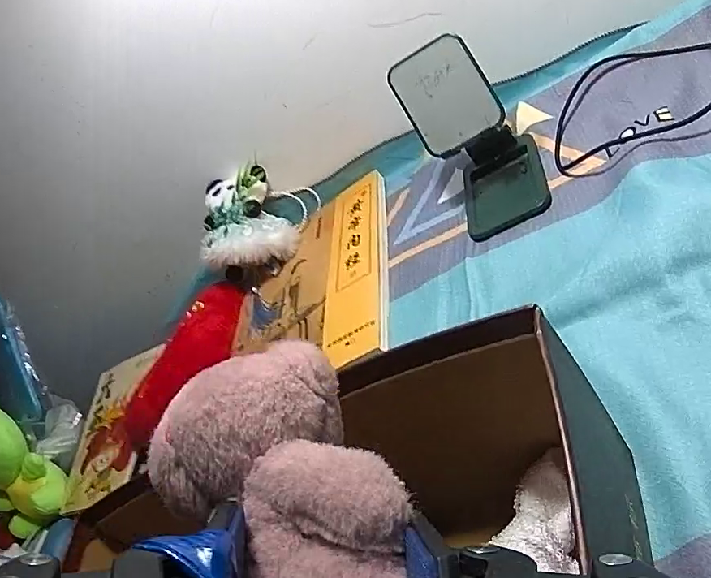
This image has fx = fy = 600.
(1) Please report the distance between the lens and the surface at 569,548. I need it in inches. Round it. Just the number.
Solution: 9
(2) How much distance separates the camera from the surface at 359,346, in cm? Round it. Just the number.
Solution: 44
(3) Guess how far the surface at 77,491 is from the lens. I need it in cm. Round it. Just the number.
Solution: 62
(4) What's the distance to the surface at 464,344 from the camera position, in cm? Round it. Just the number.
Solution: 23
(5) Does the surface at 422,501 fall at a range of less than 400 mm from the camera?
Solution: yes
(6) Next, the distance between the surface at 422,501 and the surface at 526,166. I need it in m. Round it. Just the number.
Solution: 0.28
